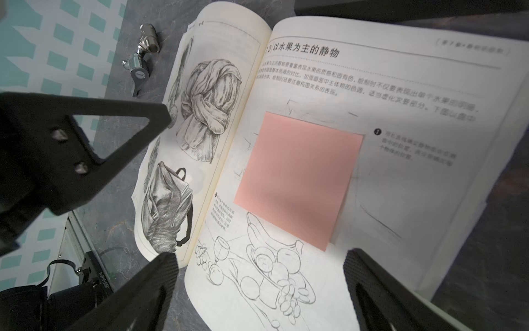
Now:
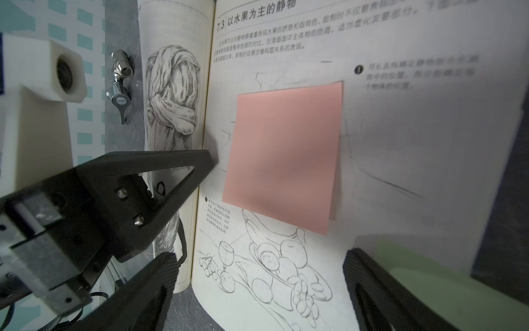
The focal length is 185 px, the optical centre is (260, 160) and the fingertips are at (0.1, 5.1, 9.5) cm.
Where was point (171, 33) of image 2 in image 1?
[224, 49]
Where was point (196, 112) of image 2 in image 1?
[229, 117]
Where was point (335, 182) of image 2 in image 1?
[340, 211]
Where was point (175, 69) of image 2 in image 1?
[221, 78]
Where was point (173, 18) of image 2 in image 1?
[229, 38]
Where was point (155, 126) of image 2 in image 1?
[190, 120]
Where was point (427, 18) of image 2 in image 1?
[432, 118]
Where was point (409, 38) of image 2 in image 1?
[418, 125]
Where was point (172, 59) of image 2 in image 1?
[220, 70]
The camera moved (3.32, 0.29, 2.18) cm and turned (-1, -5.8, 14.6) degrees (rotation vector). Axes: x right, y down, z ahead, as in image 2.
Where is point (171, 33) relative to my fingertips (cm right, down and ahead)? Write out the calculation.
Same point in image 1: (224, 49)
Lens distortion: small
Corrected for the turn = (224, 49) rotated by (1, 5.8, -14.6) degrees = (216, 57)
Shift in x = 216 - 171 = 45 px
Pixels from centre = 216 - 260 = -44 px
Depth = (focal length * move right - pixels from centre * move ahead) / shift = (185 * 3.32 - (-44) * 2.18) / 45 = (614.2 - (-95.92)) / 45 = 710.12 / 45 = 15.8 cm
Right of the camera ≈ -7.6 cm
Down from the camera ≈ -10.1 cm
Offset = (right, down, depth) - fingertips = (-7.6, -10.1, 15.8) - (0.1, 5.1, 9.5) = (-7.7, -15.2, 6.3) cm
Would closing now pinch that exact spot? no
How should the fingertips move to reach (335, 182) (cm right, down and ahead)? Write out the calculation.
Same point in image 1: (340, 211)
Lens distortion: small
Corrected for the turn = (340, 211) rotated by (1, 5.8, -14.6) degrees = (373, 185)
Shift in x = 373 - 335 = 38 px
Pixels from centre = 373 - 260 = 113 px
Depth = (focal length * move right - pixels from centre * move ahead) / shift = (185 * 3.32 - 113 * 2.18) / 38 = (614.2 - 246.34) / 38 = 367.86 / 38 = 9.7 cm
Right of the camera ≈ 3.9 cm
Down from the camera ≈ 1.0 cm
Offset = (right, down, depth) - fingertips = (3.9, 1.0, 9.7) - (0.1, 5.1, 9.5) = (3.8, -4.1, 0.2) cm
Would closing now pinch that exact spot? no
